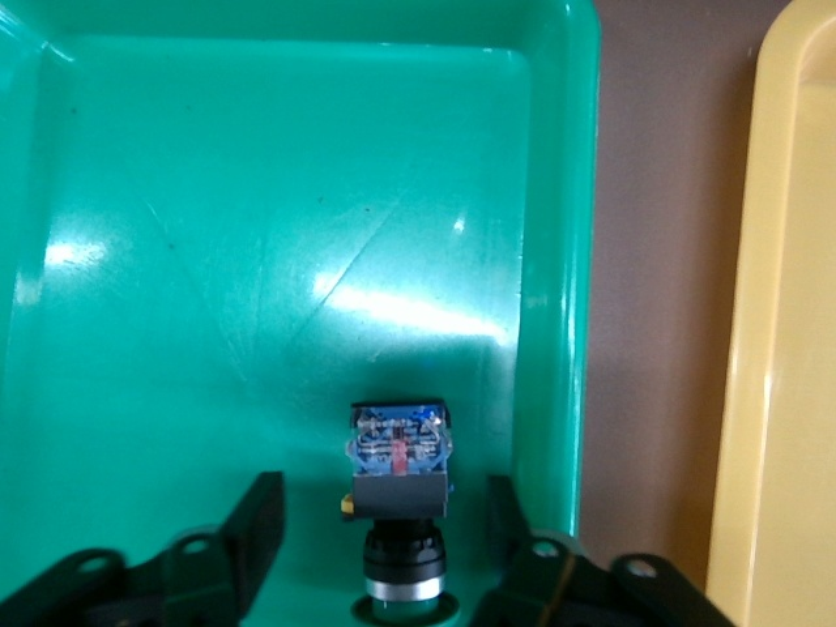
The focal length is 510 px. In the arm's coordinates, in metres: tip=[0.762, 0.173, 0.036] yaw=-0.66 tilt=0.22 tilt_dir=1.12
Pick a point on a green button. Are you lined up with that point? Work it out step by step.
Green button: at (399, 503)
Going straight down, the gripper lands at: (391, 491)
Offset right in the image ≈ 0.003 m
Offset up in the image ≈ -0.004 m
Image right, in the arm's axes = (cos(yaw), sin(yaw)) = (cos(-0.66), sin(-0.66)) = (0.790, -0.613)
Image up, in the arm's axes = (-sin(yaw), cos(yaw)) = (0.613, 0.790)
Move = offset right × image right + offset up × image up = 0.003 × (0.790, -0.613) + (-0.004) × (0.613, 0.790) = (0.000, -0.005) m
Goal = tip + move = (0.762, 0.173) + (0.000, -0.005) = (0.762, 0.168) m
Distance to move = √(0.000² + (-0.005)²) = 0.005 m
Lined up (within 0.02 m)? 0.005 < 0.02, so yes
